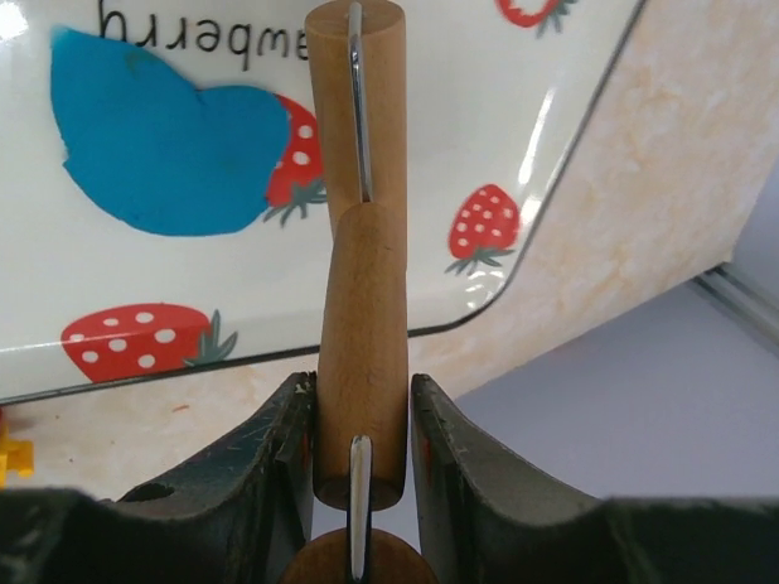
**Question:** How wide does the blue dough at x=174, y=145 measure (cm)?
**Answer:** 8.5cm

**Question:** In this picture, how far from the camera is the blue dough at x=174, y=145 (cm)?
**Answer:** 21.4cm

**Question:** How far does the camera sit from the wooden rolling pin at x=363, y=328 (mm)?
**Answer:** 137mm

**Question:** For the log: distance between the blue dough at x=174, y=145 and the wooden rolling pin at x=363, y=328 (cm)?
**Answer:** 12.8cm

